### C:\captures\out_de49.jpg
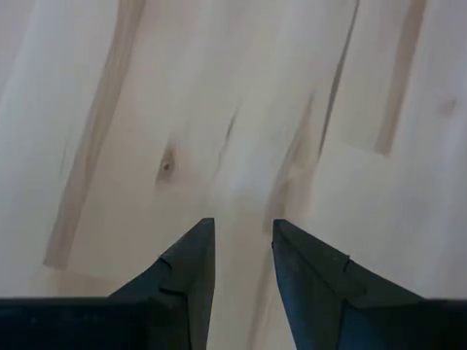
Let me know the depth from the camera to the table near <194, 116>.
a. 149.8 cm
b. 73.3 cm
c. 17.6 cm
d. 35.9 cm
c

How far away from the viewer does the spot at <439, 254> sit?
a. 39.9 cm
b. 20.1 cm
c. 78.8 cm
b

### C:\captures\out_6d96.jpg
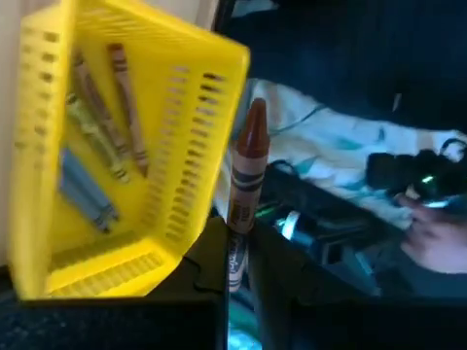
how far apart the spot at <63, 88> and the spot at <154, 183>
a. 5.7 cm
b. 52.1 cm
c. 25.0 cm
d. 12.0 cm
d

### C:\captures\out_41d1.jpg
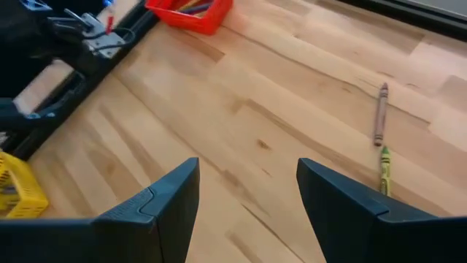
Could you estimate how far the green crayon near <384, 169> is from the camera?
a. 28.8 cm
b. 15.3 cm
a

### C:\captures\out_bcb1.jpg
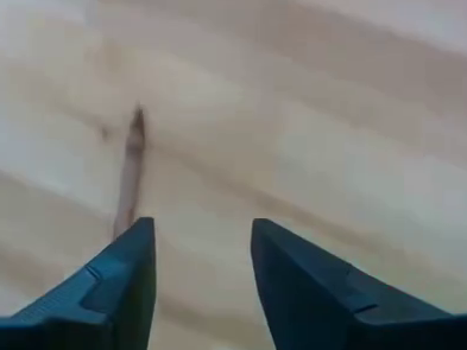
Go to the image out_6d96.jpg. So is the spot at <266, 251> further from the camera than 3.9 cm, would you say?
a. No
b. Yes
b

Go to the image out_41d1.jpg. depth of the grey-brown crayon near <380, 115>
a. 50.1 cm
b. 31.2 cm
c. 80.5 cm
b

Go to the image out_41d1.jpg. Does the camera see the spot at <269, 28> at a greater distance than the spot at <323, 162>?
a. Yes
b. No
a

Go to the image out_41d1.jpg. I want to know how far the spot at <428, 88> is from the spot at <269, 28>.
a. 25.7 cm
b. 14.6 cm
a

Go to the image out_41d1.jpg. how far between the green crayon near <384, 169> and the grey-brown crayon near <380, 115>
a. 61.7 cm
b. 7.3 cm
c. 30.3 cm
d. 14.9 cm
b

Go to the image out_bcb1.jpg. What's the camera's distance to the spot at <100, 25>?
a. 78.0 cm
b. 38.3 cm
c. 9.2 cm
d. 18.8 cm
d

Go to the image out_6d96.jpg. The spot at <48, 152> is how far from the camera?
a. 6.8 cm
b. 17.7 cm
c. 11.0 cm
c

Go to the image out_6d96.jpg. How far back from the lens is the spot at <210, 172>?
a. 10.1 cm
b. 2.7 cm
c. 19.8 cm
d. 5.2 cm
c

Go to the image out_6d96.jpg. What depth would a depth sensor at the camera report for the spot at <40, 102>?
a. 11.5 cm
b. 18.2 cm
a

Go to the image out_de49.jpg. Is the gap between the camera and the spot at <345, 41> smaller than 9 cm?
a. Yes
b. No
b

